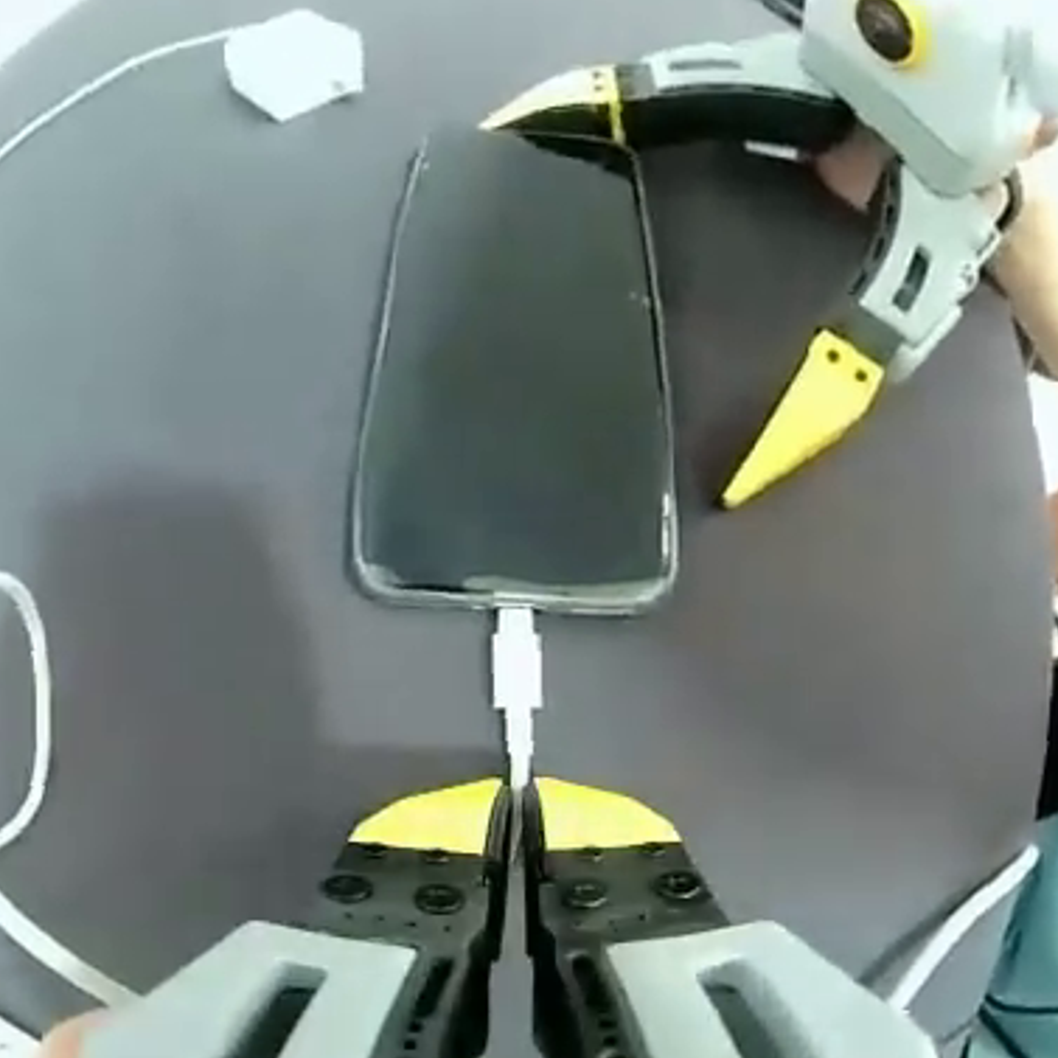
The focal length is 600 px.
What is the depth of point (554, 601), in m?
0.14
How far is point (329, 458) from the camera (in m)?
0.15
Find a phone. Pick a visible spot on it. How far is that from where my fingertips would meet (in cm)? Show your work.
Where the fingertips would meet: pixel (492, 746), depth: about 12.4 cm
Phone: pixel (514, 447), depth: about 15.0 cm
Ahead = object depth - fingertip depth = 15.0 - 12.4 = 2.6 cm
Right of the fingertips: about 0.5 cm
Down from the fingertips: about -6.8 cm
Straight-line distance = sqrt(ahead^2 + right^2 + down^2) = sqrt(2.6^2 + 0.5^2 + (-6.8)^2) = 7.3 cm
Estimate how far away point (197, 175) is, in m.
0.18
